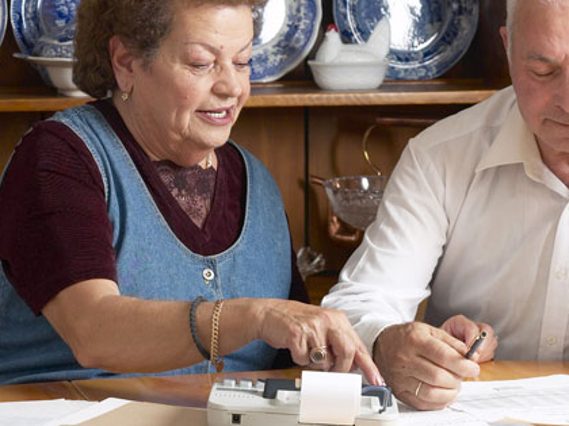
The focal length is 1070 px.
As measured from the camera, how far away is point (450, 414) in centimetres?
143

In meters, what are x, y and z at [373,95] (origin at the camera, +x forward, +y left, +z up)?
(2.58, -0.21, 0.28)

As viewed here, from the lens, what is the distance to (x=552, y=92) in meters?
1.74

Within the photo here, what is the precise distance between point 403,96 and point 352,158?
0.40 metres

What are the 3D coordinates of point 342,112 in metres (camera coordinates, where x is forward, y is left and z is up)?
(2.91, -0.16, 0.27)

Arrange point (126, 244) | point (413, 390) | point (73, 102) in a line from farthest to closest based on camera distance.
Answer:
1. point (73, 102)
2. point (126, 244)
3. point (413, 390)

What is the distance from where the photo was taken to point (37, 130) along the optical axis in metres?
1.83

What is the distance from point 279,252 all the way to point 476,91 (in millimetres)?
803

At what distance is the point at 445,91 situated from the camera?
8.51 ft

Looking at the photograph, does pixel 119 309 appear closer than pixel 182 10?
Yes

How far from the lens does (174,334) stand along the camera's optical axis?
1.51 meters

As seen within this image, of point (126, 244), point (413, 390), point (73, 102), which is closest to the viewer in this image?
point (413, 390)

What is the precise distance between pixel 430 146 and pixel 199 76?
0.46 metres

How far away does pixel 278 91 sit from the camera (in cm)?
261

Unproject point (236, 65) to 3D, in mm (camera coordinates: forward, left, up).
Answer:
(1922, 86, 264)

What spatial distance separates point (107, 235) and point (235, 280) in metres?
0.30

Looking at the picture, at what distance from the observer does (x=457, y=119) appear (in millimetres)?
2045

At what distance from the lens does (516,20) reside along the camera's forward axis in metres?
1.78

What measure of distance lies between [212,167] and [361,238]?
873mm

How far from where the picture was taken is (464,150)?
1.99m

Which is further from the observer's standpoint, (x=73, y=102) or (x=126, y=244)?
(x=73, y=102)

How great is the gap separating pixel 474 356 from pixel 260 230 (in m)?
0.62
